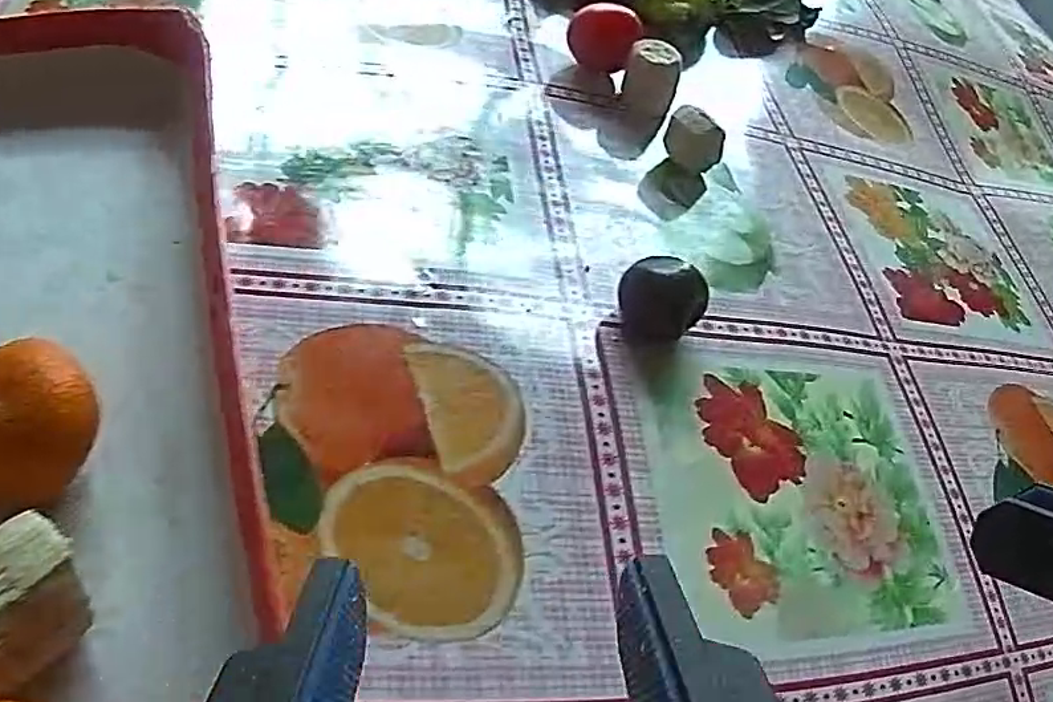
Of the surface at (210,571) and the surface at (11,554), the surface at (11,554) is higher.
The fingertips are 50 mm off the tabletop.
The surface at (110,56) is 15 mm above the tabletop.
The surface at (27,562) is 28 mm above the tabletop.
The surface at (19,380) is 31 mm above the tabletop.
